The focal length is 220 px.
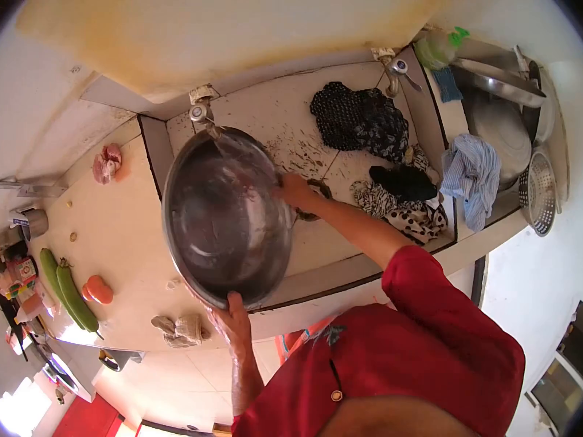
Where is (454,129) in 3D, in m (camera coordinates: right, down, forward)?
(0.407, -0.223, 0.413)

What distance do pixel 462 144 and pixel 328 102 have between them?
0.330 metres

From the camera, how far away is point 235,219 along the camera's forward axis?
1.671 ft

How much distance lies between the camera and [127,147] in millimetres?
399

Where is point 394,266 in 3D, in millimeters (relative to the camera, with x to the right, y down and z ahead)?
(150, 69, 295)

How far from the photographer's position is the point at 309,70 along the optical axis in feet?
1.614

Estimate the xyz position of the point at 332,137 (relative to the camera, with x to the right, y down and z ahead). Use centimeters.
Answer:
(10.3, -20.1, 52.5)

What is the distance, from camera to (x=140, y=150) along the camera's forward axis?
40.1 centimetres

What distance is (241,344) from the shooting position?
12.37 inches

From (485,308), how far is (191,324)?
6.734 ft

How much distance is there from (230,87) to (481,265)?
1.959 metres

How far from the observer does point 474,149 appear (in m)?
0.353

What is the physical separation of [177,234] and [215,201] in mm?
130

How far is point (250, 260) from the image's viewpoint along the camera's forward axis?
0.489 metres

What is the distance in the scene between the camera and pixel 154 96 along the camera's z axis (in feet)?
0.871

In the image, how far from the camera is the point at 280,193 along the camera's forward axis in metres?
0.508

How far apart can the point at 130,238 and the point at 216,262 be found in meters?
0.240
